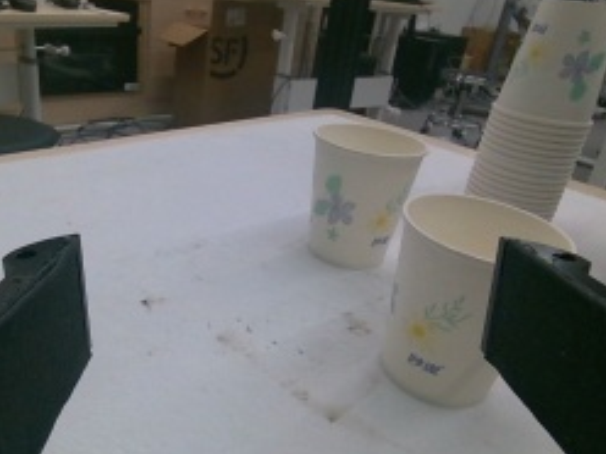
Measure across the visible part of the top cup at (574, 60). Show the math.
True span ≈ 5.7 cm
Edges: (522, 44), (603, 70)
Span in the image = √((603 − 522)² + (70 − 44)²) = 85 px
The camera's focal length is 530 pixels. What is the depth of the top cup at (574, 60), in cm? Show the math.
Distance = focal length × true span / span in the image = 530 × 5.7 / 85 = 35.5 cm
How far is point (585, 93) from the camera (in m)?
0.37
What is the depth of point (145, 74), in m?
2.86
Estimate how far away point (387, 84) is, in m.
2.73
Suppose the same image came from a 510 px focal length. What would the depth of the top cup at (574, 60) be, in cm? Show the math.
Distance = focal length × true span / span in the image = 510 × 5.7 / 85 = 34.2 cm
